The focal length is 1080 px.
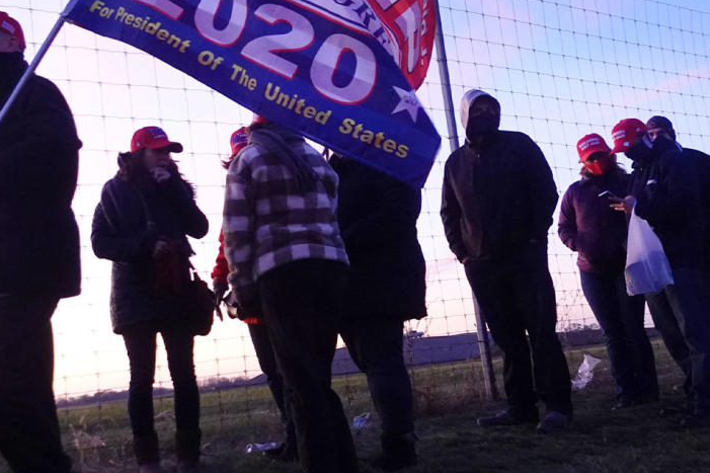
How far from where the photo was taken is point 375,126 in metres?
4.11

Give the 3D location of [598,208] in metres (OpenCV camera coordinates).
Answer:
(1.60, -0.19, 7.03)

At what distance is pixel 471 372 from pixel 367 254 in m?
2.86

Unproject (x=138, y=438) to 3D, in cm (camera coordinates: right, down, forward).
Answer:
(-103, 96, 521)

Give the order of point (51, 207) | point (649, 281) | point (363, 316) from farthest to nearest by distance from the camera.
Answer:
point (649, 281), point (363, 316), point (51, 207)

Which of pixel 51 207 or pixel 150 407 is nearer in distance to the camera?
pixel 51 207

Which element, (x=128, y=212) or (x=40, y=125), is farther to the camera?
(x=128, y=212)

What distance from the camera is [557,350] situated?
5.92 m

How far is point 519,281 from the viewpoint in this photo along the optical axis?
235 inches

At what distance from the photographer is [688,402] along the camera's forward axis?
6501mm

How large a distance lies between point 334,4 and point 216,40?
56 cm

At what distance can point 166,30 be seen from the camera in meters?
4.00

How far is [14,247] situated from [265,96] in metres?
1.06

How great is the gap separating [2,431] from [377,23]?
2133 millimetres

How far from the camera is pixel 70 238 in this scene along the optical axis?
151 inches

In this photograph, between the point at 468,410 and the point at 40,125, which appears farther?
the point at 468,410

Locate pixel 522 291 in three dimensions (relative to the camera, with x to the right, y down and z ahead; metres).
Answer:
(0.93, 0.30, 5.95)

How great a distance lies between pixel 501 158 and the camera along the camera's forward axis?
600 centimetres

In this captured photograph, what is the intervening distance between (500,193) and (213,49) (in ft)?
7.78

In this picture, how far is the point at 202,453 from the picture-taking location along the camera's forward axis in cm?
614

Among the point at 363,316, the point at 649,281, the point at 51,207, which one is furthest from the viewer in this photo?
the point at 649,281

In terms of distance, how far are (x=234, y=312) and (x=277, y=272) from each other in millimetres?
1249

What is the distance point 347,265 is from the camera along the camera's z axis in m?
4.49
